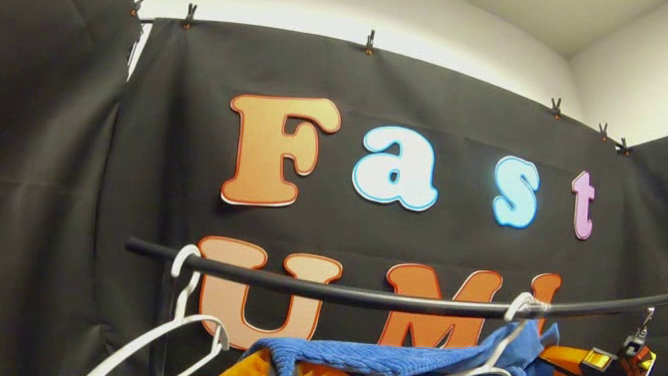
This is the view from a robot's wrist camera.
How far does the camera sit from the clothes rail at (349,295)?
Close to 10.0 in.

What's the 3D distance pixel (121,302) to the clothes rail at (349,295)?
Just about 25.6 in.

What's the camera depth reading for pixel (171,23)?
About 30.8 in.

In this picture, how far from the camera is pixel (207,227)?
I'd estimate 26.4 in.

